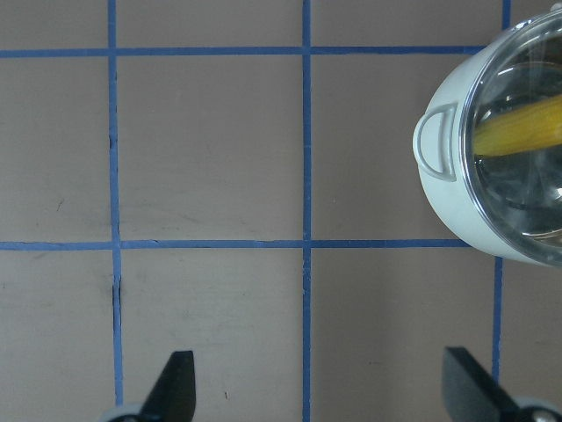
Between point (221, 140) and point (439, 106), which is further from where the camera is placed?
point (221, 140)

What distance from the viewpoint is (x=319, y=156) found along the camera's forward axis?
1.649ft

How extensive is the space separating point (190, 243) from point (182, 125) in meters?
0.148

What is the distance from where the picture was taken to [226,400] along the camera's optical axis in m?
0.519

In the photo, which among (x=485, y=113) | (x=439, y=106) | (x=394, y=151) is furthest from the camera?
(x=394, y=151)

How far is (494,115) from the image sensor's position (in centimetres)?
43.1

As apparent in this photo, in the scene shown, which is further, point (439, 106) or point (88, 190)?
point (88, 190)

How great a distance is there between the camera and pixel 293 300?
0.512 meters

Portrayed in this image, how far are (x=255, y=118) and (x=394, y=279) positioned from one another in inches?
10.44

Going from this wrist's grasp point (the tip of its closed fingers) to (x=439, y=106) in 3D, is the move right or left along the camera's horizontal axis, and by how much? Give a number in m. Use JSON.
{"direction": "right", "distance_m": 0.134}

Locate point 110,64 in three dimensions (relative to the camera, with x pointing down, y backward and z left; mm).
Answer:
(-179, -499, 215)

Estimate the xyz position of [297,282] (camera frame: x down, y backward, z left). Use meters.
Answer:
(0.091, -0.510, -0.016)

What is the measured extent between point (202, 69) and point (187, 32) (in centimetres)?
4.8

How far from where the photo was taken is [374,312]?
511 millimetres

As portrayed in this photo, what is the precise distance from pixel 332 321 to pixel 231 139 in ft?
0.854

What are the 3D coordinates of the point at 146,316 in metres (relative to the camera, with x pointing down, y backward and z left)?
(0.134, -0.515, 0.176)

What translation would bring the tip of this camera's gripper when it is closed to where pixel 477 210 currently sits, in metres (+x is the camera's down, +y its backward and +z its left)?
(-0.058, -0.211, -0.164)

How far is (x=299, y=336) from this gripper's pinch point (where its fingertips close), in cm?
36.7

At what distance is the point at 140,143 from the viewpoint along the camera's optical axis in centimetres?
50.4

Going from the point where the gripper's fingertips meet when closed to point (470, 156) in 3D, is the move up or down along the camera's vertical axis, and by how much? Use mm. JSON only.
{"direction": "up", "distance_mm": 106}

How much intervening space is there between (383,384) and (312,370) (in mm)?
92

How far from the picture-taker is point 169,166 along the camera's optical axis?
0.505 m

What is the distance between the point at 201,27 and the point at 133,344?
0.404m

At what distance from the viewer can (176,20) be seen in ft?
1.627

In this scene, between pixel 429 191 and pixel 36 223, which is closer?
pixel 429 191

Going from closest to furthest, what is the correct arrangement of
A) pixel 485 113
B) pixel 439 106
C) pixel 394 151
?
pixel 439 106, pixel 485 113, pixel 394 151

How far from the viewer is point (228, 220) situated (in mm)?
507
